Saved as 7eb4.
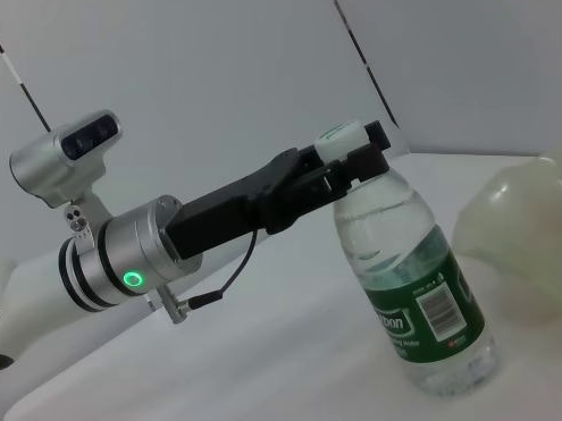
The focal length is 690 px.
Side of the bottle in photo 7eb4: right.
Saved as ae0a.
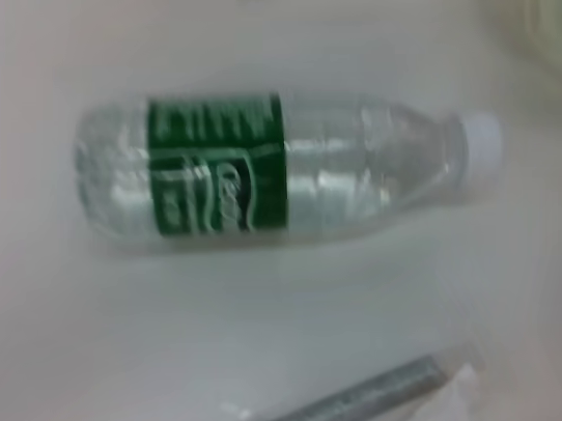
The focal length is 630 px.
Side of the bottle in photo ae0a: left.
